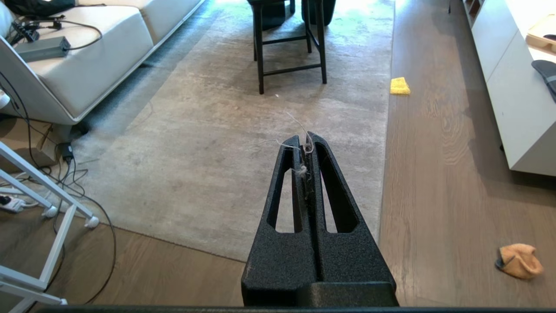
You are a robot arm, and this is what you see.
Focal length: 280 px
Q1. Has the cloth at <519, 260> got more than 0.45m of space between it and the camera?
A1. Yes

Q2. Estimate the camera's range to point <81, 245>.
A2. Roughly 1.19m

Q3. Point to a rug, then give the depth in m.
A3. <225, 143>, 1.49m

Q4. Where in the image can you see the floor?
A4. <434, 183>

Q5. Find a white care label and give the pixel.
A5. No white care label in this image

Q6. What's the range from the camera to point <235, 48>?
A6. Roughly 2.07m

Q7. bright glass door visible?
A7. No

